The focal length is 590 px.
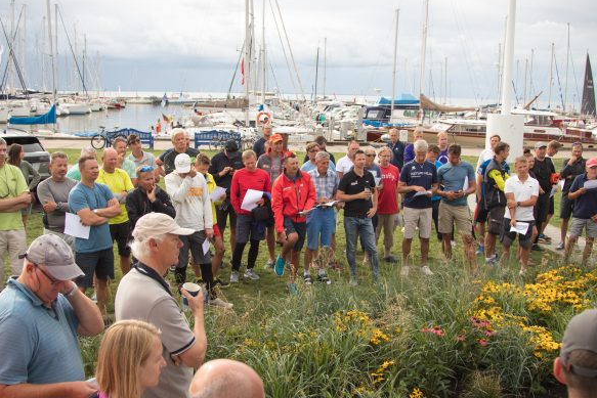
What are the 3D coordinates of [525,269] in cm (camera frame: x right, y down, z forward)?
(325, 101, 849)

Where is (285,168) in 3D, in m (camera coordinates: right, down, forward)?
(-0.19, -0.44, 8.41)

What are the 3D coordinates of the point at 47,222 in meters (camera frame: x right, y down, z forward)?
(-3.03, 0.28, 7.00)

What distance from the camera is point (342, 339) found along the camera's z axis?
543 cm

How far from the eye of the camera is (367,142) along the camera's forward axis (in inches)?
1240

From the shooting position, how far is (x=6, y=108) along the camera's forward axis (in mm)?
51325

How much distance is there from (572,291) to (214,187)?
4.96 metres

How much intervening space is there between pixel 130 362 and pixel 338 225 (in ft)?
33.3

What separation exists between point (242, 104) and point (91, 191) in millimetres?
38739

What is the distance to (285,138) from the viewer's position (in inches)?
453

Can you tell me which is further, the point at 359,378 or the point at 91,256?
the point at 91,256

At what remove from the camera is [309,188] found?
8.51 metres

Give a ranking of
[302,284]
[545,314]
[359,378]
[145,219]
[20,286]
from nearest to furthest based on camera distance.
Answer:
[20,286]
[145,219]
[359,378]
[545,314]
[302,284]

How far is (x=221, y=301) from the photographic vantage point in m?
6.52

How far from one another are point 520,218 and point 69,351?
7.65 meters

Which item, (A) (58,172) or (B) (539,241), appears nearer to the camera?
(A) (58,172)

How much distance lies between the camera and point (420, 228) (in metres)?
9.73

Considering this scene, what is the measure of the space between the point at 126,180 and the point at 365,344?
14.1 feet

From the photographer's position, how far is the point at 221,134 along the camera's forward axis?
86.9 ft

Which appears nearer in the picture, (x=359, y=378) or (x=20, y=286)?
(x=20, y=286)

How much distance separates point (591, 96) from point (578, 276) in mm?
66270

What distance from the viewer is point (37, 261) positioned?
2861 millimetres

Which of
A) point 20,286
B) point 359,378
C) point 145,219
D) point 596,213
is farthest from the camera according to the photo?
point 596,213
